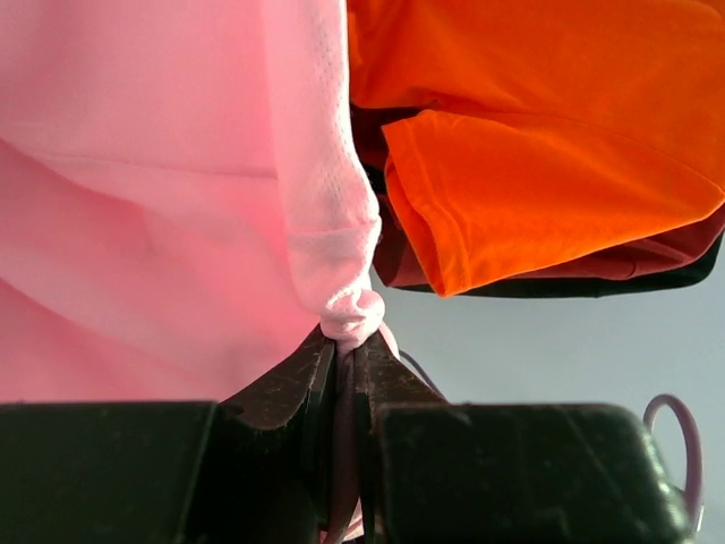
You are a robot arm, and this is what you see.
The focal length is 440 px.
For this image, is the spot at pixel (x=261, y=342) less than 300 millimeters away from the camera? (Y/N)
Y
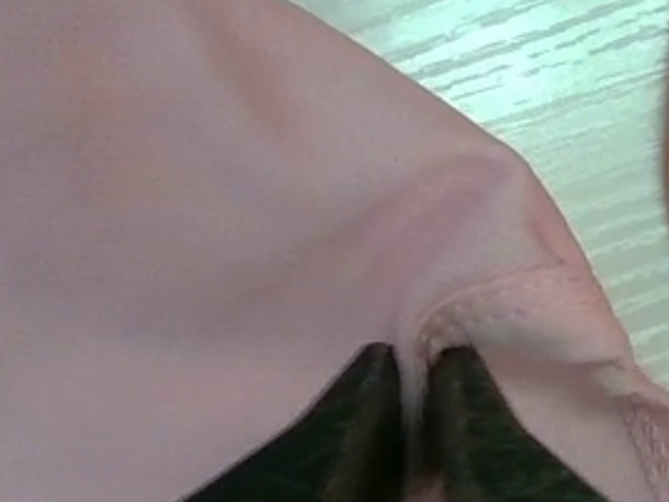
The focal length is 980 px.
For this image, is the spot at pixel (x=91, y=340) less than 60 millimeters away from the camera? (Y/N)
N
